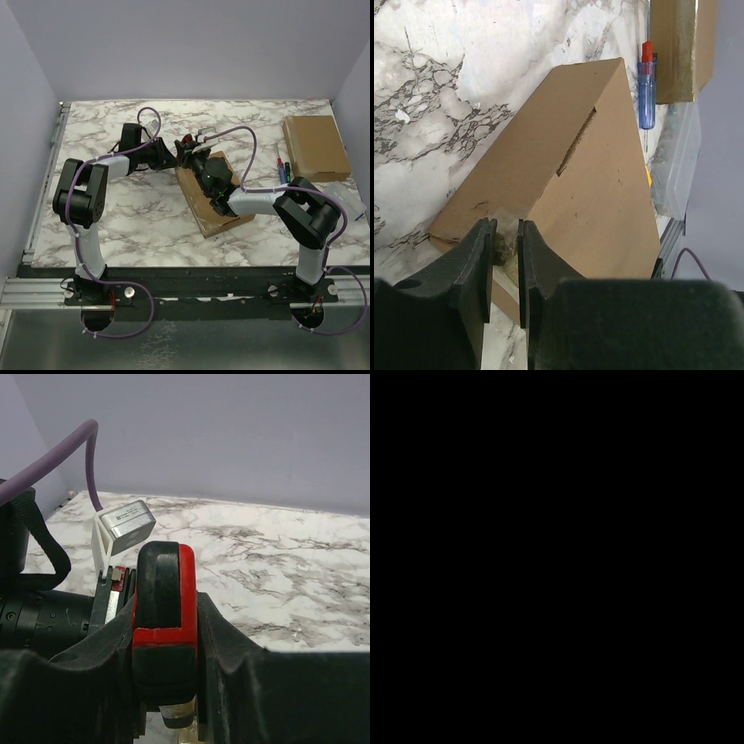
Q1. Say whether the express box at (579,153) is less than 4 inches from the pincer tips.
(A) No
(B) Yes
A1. B

